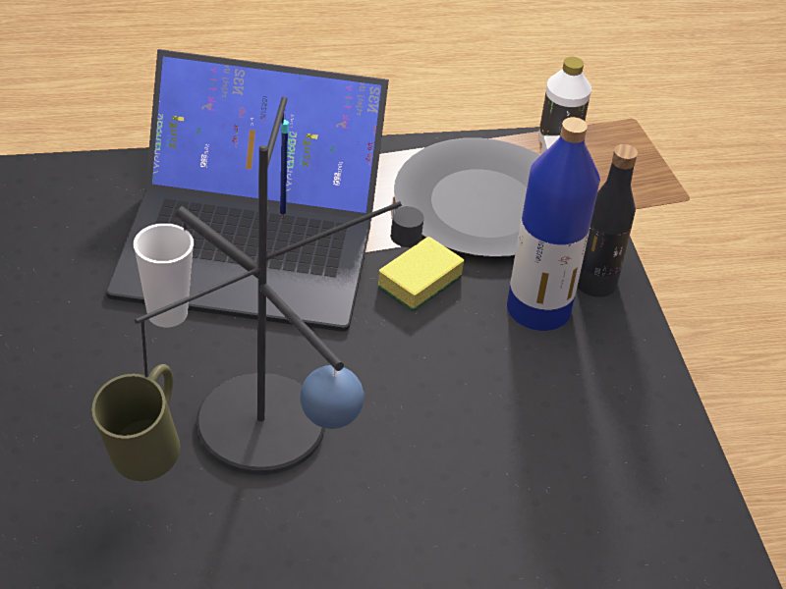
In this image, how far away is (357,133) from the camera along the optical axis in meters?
2.020

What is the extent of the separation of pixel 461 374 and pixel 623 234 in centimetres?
28.7

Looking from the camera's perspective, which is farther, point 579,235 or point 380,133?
point 380,133

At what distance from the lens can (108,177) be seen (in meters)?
2.095

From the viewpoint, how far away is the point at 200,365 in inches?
72.52

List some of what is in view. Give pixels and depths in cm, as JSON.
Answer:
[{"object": "cup", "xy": [164, 270], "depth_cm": 157.5}, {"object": "laptop", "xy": [221, 181], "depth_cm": 205.0}]

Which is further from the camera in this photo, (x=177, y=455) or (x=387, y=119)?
(x=387, y=119)

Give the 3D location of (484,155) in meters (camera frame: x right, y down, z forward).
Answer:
(0.138, -0.209, 2.173)

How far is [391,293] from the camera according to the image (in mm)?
1949

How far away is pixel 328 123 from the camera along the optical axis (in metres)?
2.020

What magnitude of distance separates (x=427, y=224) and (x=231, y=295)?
311 mm

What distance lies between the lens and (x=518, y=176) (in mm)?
2151

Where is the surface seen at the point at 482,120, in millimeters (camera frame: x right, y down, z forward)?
(206, -400, 3310)

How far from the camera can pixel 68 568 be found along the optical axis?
5.275 feet

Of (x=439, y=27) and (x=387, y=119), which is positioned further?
(x=439, y=27)

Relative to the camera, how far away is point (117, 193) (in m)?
2.070

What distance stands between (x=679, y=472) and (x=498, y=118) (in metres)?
1.674

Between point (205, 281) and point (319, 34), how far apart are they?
1694 millimetres
